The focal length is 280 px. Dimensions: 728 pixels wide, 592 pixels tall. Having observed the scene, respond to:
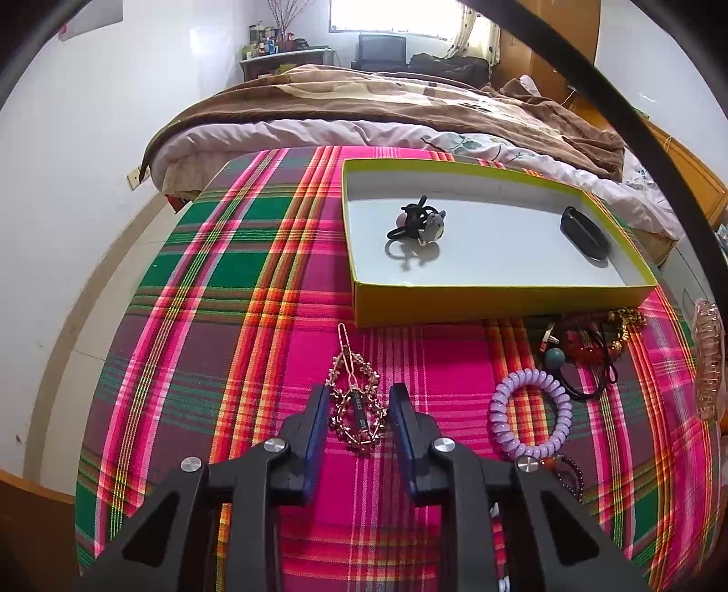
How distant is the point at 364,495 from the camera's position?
104 mm

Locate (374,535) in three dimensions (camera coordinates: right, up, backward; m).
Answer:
(0.006, -0.092, -0.093)

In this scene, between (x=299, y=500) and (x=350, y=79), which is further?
(x=350, y=79)

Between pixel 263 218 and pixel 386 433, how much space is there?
0.621 feet

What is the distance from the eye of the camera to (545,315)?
162 mm

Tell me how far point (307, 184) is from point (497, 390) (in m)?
0.239

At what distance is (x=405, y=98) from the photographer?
72.8cm

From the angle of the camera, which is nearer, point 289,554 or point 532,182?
point 289,554

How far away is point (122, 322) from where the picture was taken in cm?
14.9

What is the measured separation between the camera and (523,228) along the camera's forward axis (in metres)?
0.215

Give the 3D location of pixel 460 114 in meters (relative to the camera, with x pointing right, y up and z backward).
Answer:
(0.308, 0.632, -0.657)

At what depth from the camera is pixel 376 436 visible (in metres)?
0.120

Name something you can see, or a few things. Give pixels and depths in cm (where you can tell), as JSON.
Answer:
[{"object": "yellow-rimmed tray", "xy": [496, 298], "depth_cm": 13.7}, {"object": "lilac spiral hair tie", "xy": [529, 415]}, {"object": "black band", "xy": [584, 232]}, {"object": "small grey bear", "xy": [420, 224], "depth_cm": 17.6}, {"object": "gold beaded hair clip", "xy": [356, 405], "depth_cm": 12.7}]

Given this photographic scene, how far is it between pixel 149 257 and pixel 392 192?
1.201 metres

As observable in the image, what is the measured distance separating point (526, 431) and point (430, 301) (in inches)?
3.41

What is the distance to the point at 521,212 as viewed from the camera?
0.757 ft

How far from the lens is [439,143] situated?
0.503 meters

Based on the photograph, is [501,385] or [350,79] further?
[350,79]
